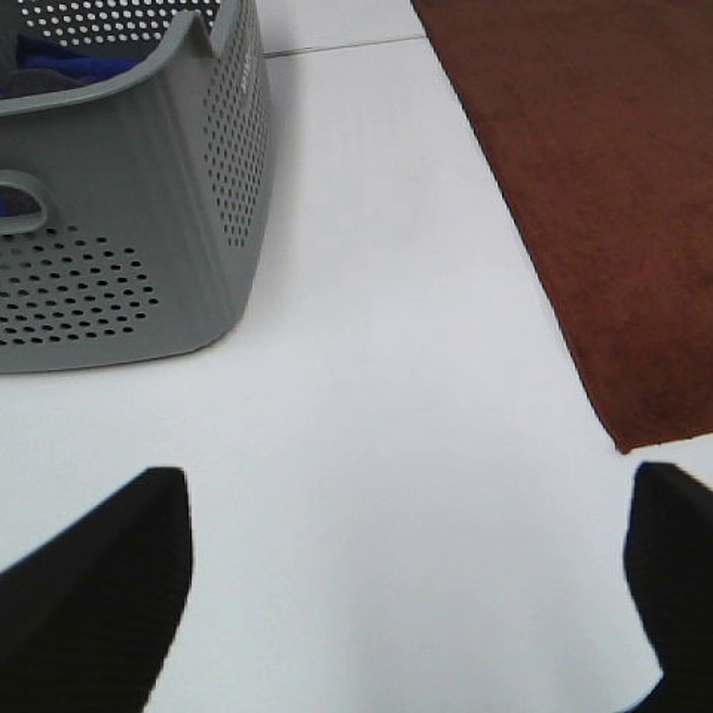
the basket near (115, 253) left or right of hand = Left
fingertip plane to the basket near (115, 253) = 27 cm
